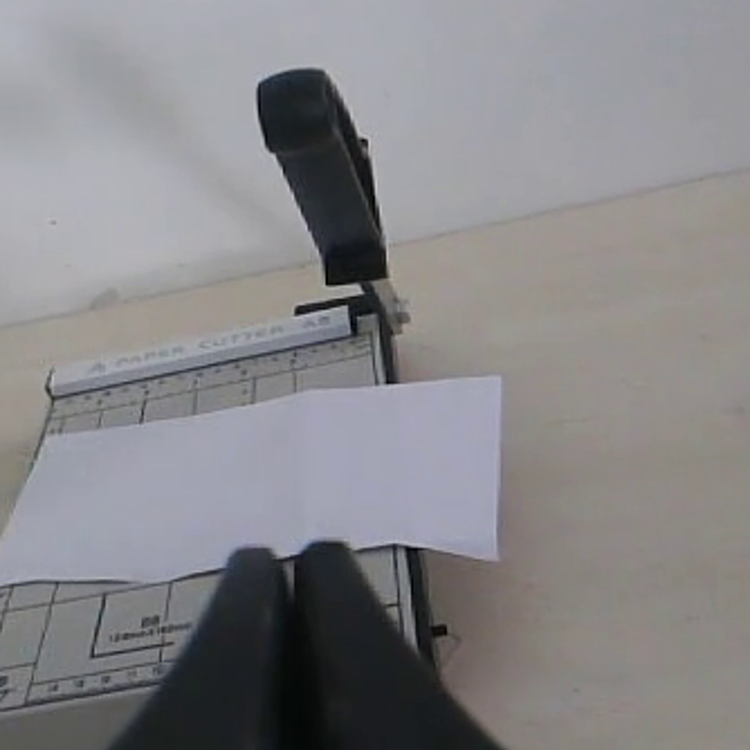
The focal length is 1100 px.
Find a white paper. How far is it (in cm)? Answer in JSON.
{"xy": [371, 465], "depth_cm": 46.3}
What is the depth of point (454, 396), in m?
0.49
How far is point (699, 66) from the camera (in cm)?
62.1
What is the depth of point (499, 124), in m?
0.65
